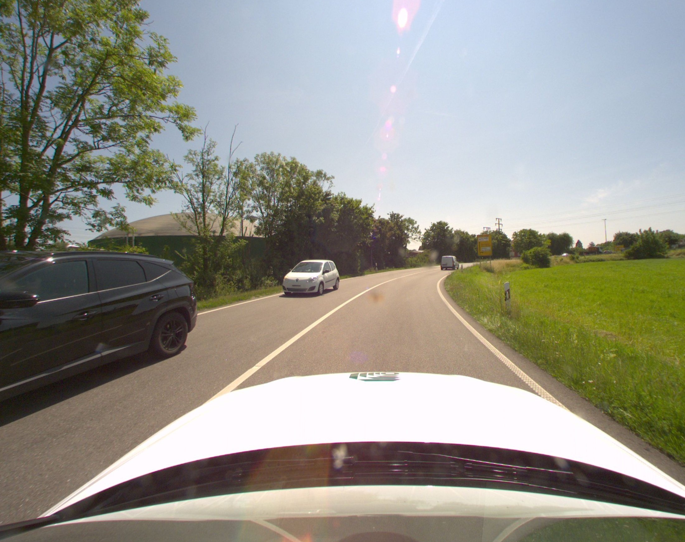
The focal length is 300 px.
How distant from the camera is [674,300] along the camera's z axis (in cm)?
1255

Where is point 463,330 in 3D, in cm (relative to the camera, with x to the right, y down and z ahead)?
(266, 126, 644)

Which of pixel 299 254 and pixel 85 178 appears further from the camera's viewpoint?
pixel 299 254

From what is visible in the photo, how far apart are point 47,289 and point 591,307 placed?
676 inches

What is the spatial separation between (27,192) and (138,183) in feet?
7.41

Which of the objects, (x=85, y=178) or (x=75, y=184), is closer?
(x=75, y=184)

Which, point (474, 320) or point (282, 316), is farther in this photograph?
point (282, 316)

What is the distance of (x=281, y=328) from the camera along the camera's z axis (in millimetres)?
6910

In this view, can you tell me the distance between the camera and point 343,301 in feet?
36.2

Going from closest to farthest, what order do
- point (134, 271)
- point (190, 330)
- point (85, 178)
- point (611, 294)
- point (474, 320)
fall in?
point (134, 271) → point (190, 330) → point (474, 320) → point (85, 178) → point (611, 294)

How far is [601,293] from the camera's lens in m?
16.5

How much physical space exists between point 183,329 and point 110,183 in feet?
23.3

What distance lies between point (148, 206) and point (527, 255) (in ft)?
209

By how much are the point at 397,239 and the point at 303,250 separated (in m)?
23.6

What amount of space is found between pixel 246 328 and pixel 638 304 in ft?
51.3

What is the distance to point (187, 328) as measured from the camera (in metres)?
5.45

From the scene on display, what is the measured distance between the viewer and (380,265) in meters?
38.2

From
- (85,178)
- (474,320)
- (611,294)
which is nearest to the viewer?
(474,320)

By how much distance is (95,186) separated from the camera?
8803 mm

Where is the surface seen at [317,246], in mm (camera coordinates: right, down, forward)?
(-1832, -1905, 23934)

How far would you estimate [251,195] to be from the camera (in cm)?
1913

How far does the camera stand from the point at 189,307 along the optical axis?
5.37 m

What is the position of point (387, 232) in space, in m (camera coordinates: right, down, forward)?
(6.00, -4.94, 39.14)
